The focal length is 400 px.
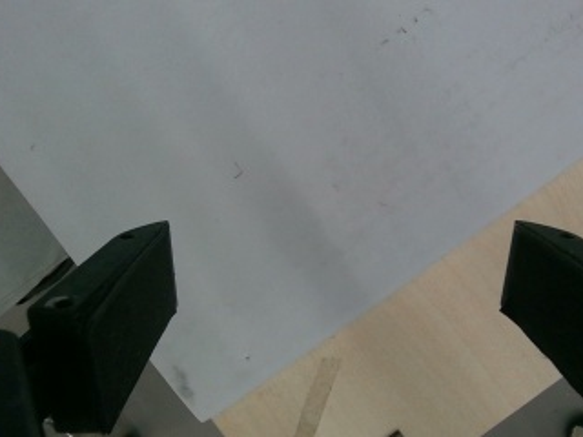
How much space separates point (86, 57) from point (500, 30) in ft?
0.726

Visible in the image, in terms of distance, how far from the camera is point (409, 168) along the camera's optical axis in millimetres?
217

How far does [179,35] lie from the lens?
207 millimetres

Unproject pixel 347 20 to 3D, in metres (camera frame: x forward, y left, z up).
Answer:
(0.209, -0.030, 0.105)

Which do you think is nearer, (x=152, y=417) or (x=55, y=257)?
(x=55, y=257)

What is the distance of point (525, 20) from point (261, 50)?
14.6 cm

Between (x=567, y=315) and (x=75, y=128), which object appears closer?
(x=567, y=315)

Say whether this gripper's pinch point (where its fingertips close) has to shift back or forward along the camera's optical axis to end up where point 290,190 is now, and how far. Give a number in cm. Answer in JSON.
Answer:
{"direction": "forward", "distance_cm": 10.4}

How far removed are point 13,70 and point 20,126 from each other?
1.13 inches

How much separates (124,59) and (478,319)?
252 mm

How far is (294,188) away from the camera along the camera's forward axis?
8.50 inches

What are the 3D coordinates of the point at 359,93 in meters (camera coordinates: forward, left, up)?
(0.213, -0.037, 0.067)

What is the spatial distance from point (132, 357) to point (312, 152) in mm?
156

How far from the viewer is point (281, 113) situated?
0.697ft

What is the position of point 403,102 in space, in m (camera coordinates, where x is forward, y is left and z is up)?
(0.214, -0.061, 0.063)

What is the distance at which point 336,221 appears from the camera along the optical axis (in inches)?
8.59

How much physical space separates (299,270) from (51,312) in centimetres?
16.4

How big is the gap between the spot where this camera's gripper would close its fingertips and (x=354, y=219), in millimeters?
109

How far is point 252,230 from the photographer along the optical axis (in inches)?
8.55

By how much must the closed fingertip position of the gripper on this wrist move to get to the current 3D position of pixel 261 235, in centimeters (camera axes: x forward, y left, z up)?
(10.5, 2.8, -0.1)

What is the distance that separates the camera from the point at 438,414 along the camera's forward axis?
0.246 metres

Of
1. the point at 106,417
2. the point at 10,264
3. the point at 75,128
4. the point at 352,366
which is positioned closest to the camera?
the point at 106,417

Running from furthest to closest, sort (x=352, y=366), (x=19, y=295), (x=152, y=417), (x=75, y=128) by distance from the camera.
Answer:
(x=152, y=417) → (x=19, y=295) → (x=352, y=366) → (x=75, y=128)

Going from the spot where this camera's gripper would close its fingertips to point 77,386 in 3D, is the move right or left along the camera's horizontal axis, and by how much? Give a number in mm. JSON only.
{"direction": "left", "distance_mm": 47}

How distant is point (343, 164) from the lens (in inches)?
8.49

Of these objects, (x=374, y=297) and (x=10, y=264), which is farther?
(x=10, y=264)

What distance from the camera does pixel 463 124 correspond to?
0.709 feet
